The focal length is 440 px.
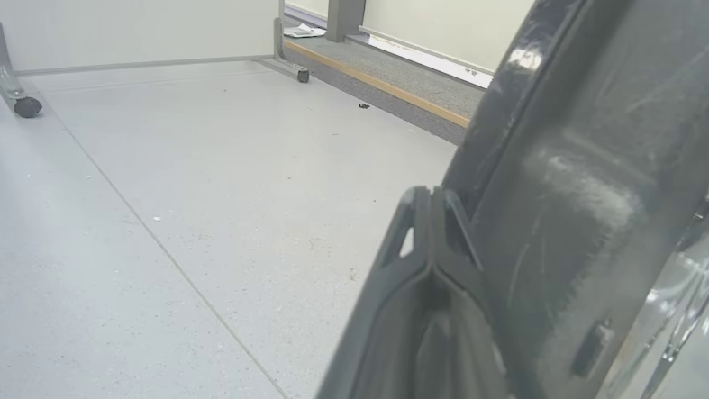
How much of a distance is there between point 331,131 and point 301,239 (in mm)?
565

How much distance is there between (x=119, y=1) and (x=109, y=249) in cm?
92.9

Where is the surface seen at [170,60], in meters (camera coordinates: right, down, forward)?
(-0.645, -0.495, 1.664)

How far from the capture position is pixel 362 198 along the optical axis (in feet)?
3.752

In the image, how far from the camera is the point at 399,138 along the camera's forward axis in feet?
4.821

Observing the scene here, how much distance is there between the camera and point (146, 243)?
3.108 feet

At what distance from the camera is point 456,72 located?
1656 millimetres

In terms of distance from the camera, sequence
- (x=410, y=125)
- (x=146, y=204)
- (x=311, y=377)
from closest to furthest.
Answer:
(x=311, y=377) < (x=146, y=204) < (x=410, y=125)

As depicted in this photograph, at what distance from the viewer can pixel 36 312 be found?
2.592ft

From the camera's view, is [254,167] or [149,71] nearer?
[254,167]

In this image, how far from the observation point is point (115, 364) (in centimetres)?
72.2

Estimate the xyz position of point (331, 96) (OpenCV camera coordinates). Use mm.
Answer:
(-90, -396, 1732)

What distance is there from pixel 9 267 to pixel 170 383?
15.70 inches

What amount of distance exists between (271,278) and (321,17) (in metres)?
1.602

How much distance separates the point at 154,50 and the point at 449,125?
1039 millimetres

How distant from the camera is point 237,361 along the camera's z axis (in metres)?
0.731

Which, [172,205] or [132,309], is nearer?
[132,309]

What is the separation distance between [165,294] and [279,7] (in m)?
1.275

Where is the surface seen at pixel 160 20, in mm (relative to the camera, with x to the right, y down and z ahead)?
(-643, -601, 1556)

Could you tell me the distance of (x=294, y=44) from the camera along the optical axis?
1.914m

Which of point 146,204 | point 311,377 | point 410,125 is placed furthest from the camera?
point 410,125

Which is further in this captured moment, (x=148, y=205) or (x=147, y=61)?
(x=147, y=61)

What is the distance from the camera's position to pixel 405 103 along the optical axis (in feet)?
5.070
